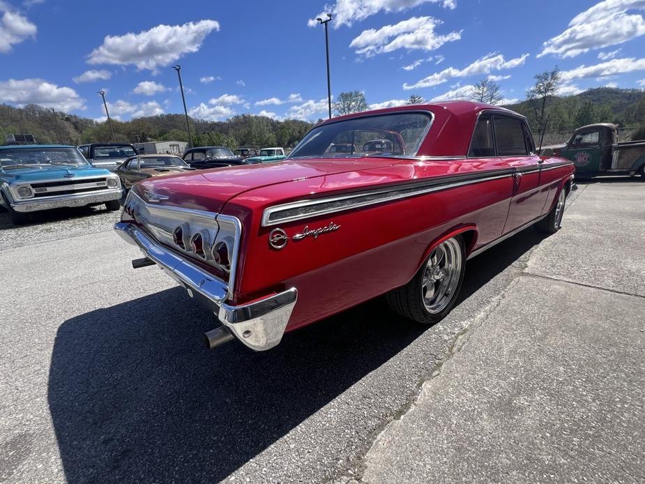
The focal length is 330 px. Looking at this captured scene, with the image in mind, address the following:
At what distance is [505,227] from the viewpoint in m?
3.02

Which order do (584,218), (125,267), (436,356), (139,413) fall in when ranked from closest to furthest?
(139,413) < (436,356) < (125,267) < (584,218)

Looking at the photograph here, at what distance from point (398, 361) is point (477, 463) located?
0.72 meters

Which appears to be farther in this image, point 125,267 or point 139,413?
point 125,267

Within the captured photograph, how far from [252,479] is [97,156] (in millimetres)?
13345

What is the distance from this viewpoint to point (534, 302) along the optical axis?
2.72 metres

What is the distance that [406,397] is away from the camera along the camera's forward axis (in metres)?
1.76

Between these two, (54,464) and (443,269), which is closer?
(54,464)

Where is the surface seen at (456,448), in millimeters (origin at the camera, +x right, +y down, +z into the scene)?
(600, 923, 1456)

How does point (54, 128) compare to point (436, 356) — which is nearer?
point (436, 356)

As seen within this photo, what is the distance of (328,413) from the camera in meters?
1.68

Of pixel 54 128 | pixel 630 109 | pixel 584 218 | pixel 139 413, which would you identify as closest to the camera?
pixel 139 413

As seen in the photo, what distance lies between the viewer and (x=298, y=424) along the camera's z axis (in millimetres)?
1626

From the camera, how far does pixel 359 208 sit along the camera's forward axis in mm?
1591

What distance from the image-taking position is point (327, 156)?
109 inches

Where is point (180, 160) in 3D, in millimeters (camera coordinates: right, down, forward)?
(-4466, -2585, 10258)

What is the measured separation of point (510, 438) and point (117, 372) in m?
2.24

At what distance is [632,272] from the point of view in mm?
3205

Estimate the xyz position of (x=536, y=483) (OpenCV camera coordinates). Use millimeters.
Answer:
(851, 961, 1293)

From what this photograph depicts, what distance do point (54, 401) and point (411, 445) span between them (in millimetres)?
1960

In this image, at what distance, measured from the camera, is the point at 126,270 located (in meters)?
3.86

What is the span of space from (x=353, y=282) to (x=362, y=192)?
0.45 metres

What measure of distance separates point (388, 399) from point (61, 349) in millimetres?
2304
